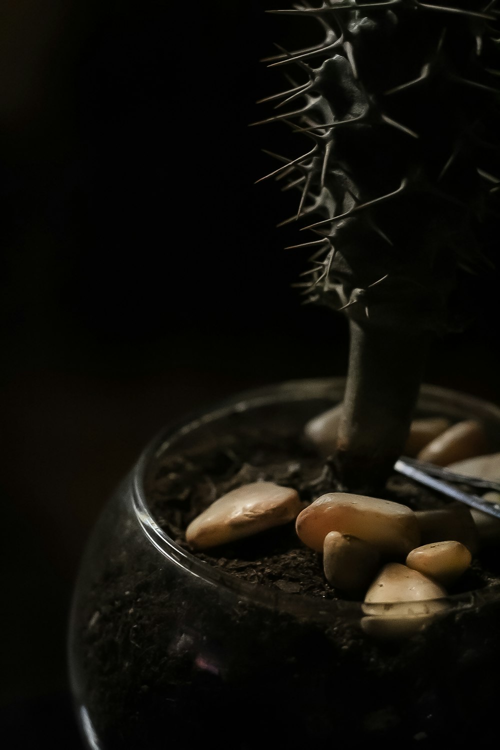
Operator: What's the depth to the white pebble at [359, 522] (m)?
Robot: 0.286 m
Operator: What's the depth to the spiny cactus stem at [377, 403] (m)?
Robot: 0.311 m
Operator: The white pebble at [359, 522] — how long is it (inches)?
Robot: 1.2 in
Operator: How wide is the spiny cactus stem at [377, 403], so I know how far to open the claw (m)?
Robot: 0.020 m
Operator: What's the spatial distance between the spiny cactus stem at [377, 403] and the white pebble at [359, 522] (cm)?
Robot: 4.0 cm
